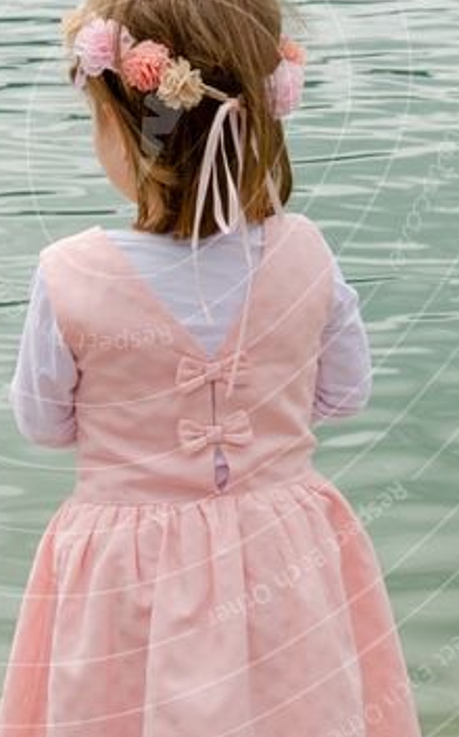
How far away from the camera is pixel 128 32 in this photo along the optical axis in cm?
310

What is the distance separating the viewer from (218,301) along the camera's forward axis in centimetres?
317

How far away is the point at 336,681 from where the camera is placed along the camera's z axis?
3.22 metres

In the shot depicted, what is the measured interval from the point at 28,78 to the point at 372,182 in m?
3.47

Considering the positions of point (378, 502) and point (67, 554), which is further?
point (378, 502)

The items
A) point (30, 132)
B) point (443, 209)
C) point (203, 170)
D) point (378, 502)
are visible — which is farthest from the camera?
point (30, 132)

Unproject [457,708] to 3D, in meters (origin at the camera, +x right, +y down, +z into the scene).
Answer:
(0.54, 0.80, 5.49)

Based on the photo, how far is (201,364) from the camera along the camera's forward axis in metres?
3.17

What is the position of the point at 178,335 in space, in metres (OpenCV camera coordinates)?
(-0.07, -0.05, 3.16)

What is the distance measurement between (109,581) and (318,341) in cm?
46

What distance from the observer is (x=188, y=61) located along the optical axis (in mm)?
3097

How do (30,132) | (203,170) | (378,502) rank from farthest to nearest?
(30,132) → (378,502) → (203,170)

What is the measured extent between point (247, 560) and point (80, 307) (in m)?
0.42

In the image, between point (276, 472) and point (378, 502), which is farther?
point (378, 502)

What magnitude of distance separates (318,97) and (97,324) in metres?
9.66

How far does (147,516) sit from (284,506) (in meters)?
0.20

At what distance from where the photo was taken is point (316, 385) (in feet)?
11.2

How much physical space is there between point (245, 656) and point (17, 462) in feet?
12.9

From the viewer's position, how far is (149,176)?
3176 mm

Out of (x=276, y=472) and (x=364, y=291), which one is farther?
(x=364, y=291)

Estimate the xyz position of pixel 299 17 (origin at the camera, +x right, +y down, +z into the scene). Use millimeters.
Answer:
(104, -515, 3336)

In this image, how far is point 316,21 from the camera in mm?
14898

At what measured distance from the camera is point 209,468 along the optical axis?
320 centimetres
